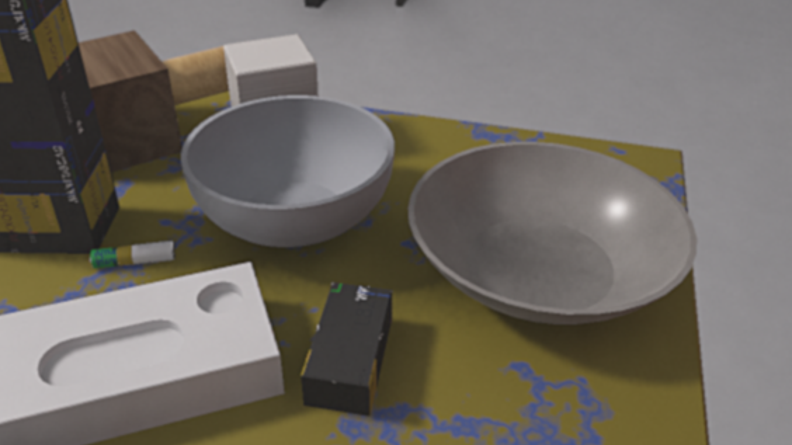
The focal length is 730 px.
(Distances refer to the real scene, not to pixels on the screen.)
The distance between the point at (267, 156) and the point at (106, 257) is 4.6 inches.
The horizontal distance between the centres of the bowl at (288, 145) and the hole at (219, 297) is 3.9 inches.
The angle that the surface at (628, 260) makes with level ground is 36 deg.
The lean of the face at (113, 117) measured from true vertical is 0 deg.
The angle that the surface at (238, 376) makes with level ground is 90 deg.
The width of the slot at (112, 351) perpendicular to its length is 1.1 inches.
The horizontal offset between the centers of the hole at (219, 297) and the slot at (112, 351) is 2.1 inches.
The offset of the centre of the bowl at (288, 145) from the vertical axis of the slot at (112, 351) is 5.7 inches.
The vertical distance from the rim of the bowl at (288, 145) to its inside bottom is 1.8 inches.
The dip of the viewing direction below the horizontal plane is 38 deg.
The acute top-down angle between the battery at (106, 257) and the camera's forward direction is 77 deg.
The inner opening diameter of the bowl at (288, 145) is 4.4 inches.
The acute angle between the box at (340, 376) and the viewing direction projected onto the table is 8 deg.
